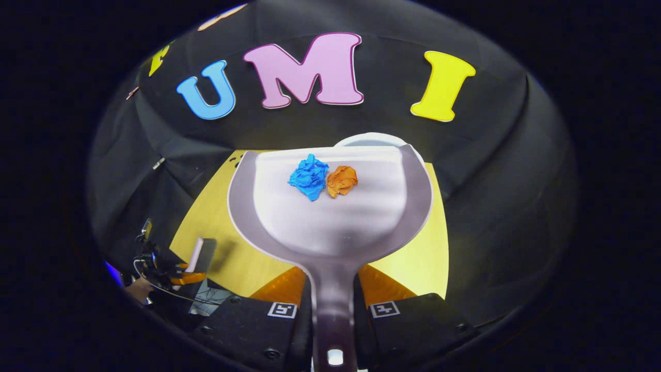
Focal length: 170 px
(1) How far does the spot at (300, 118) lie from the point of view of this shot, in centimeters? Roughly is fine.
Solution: about 48 centimeters
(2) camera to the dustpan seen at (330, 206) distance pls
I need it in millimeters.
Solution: about 163 millimeters
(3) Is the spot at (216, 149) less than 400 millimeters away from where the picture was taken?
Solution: no
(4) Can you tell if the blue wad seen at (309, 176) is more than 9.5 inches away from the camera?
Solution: no
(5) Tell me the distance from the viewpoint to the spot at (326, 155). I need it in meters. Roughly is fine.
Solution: about 0.19 meters
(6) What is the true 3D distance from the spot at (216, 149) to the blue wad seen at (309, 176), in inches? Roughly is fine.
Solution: about 31 inches
